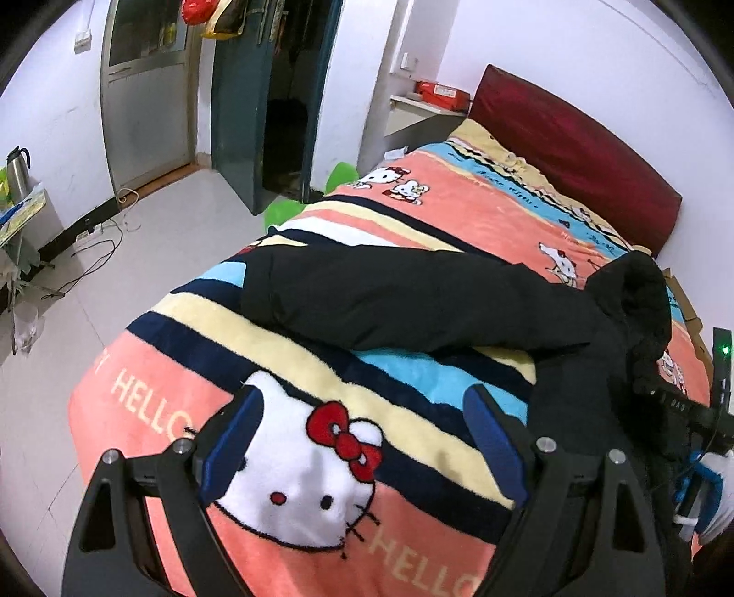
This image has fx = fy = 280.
The depth gap between the point at 368,473 and the farther point at 557,192 is 0.96 metres.
Between the point at 217,183 and the point at 405,504, the object deeper in the scene is the point at 217,183.
The estimated distance from the point at 405,504 to the point at 557,192 is 1.59 metres.
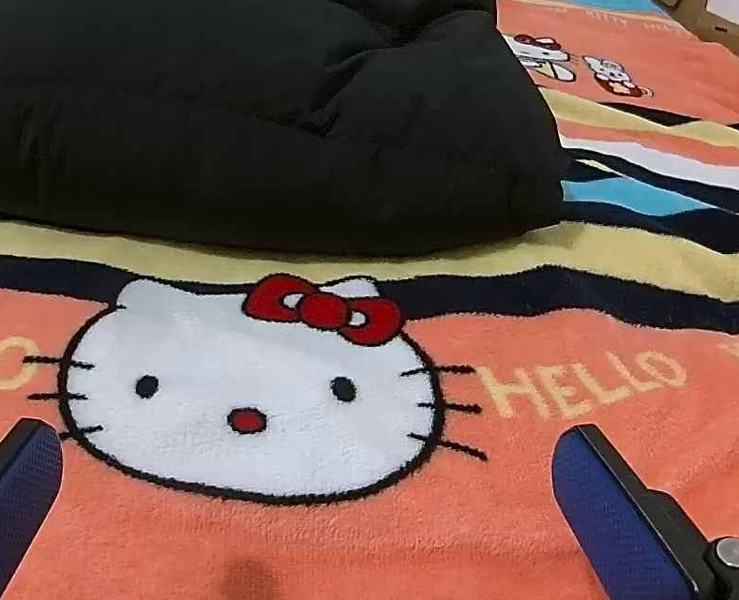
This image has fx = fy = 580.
The depth gap between the point at 209,310 and the farther point at 330,269 is 0.04 metres.
Between the point at 401,46 and the point at 491,287, the object deeper in the scene is the point at 401,46.
The estimated distance from the point at 330,269 to the point at 491,287 is 0.08 metres.
